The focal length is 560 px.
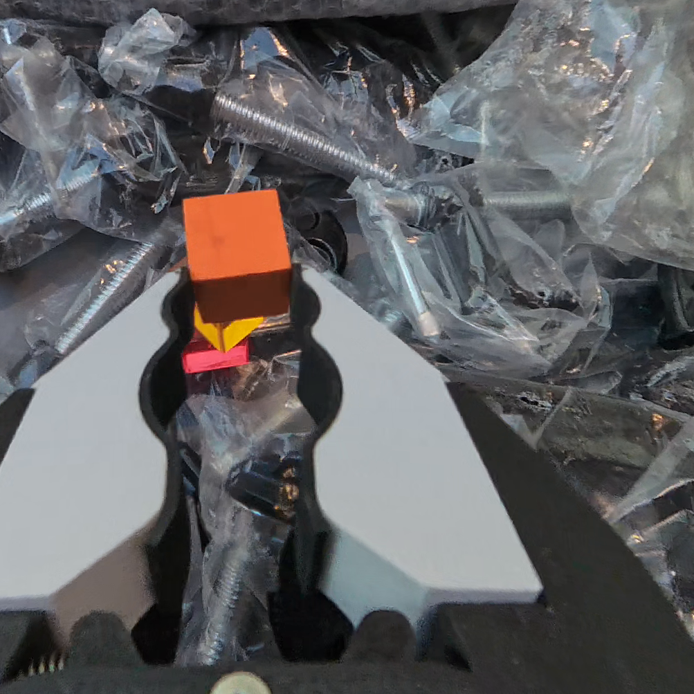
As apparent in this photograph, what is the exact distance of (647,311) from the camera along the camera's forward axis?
0.244 metres

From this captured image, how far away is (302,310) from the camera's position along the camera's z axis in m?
0.122

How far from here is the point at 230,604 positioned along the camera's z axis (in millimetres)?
151

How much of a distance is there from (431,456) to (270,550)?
0.082 m

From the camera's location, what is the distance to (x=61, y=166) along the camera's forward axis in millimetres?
189

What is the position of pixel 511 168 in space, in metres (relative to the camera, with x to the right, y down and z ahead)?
(0.062, -0.073, 0.236)

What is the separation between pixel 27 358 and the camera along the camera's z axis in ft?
0.647

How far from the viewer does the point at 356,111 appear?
246mm

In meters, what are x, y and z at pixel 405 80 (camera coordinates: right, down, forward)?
(0.024, -0.125, 0.262)

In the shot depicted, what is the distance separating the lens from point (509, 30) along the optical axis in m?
0.218

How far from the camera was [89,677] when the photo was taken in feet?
0.166

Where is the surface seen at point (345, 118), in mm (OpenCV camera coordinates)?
(-3, -102, 245)

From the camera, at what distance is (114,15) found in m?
0.202
